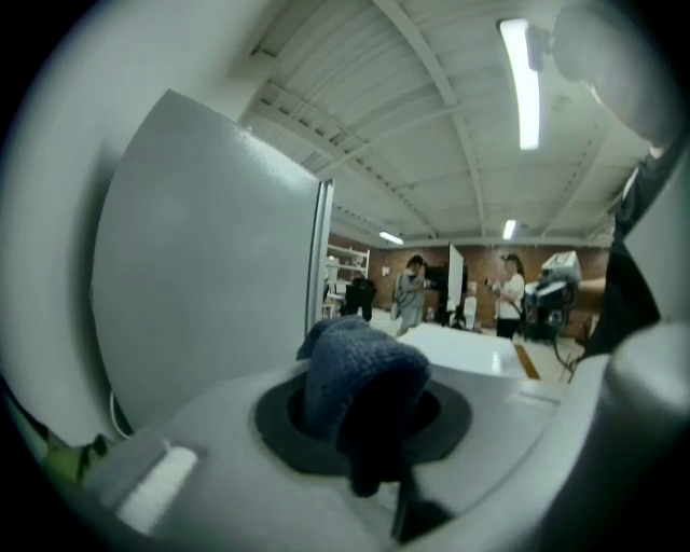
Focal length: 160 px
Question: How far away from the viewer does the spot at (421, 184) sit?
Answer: Looks like 2.28 metres.

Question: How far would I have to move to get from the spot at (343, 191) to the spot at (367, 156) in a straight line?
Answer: Just about 1.01 metres.

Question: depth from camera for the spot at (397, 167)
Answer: About 1.98 metres from the camera.

